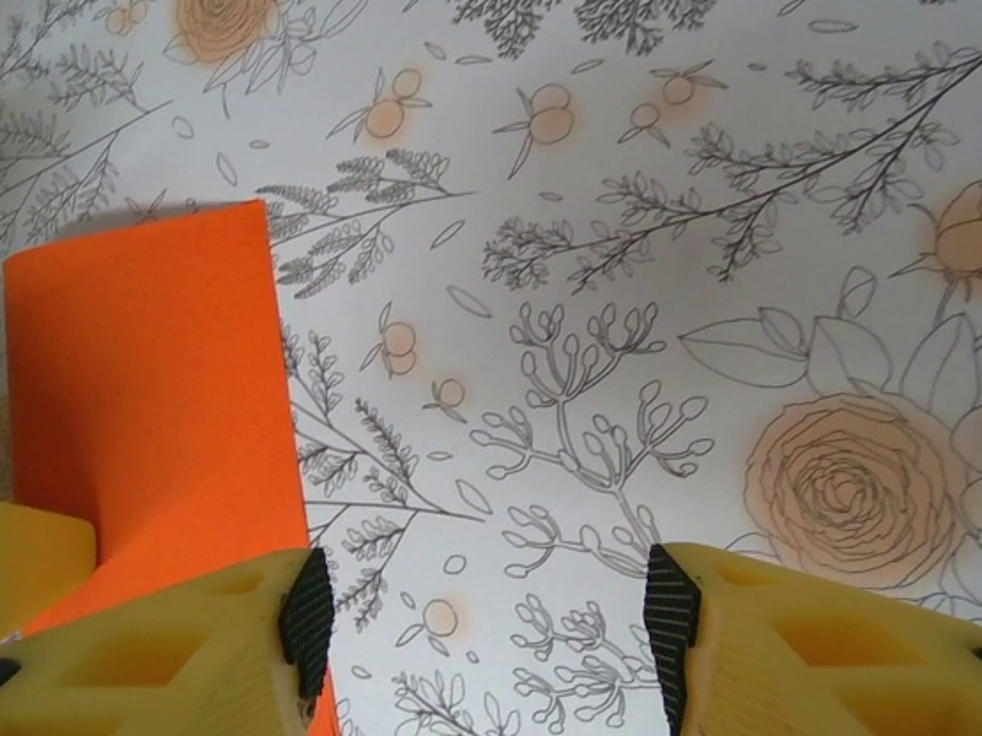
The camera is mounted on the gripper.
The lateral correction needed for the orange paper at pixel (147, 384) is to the left.
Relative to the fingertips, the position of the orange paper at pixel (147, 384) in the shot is higher.
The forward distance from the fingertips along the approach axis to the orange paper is 10.5 centimeters.
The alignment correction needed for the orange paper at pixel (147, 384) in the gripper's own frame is 9.8 centimeters left and 3.2 centimeters down.
